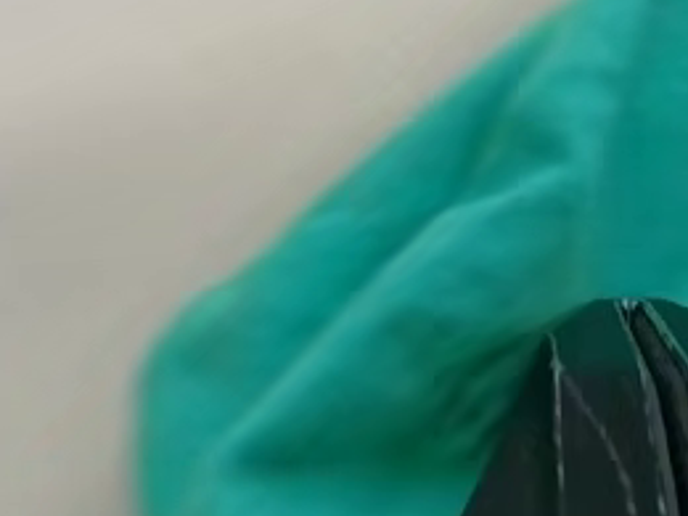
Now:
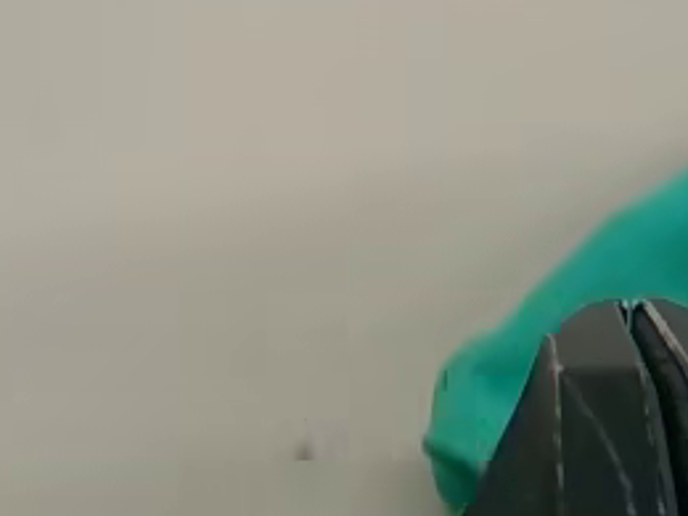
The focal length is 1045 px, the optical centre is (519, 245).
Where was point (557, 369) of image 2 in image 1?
on the gripper
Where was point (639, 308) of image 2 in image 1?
on the gripper
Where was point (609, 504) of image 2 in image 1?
on the gripper
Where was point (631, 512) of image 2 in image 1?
on the gripper
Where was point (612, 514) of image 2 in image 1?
on the gripper
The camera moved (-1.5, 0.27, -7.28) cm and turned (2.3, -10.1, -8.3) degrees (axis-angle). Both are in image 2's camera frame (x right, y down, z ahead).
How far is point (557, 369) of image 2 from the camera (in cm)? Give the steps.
Same point in image 1: it moves with the camera, so can't triangulate
Depth by eye ≈ 7.3 cm
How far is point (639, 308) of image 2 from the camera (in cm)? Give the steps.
Same point in image 1: it moves with the camera, so can't triangulate
Depth by eye ≈ 8.6 cm
